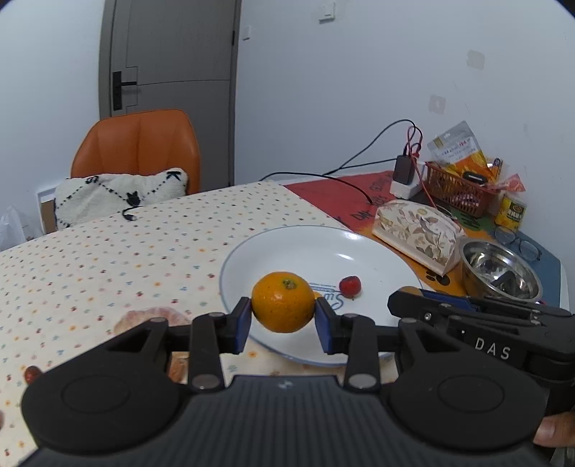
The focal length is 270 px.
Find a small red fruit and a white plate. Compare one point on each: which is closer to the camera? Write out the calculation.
Small red fruit: at (350, 286), depth ~ 27.6 cm
White plate: at (288, 244), depth ~ 33.3 cm
Comparison: 27.6 < 33.3
Answer: small red fruit
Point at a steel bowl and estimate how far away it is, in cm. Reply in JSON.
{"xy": [501, 269], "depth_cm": 31.0}
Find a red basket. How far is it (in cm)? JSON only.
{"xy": [460, 190], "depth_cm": 56.3}
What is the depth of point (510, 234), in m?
0.472
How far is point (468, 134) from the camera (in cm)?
55.0
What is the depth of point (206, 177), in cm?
180.3
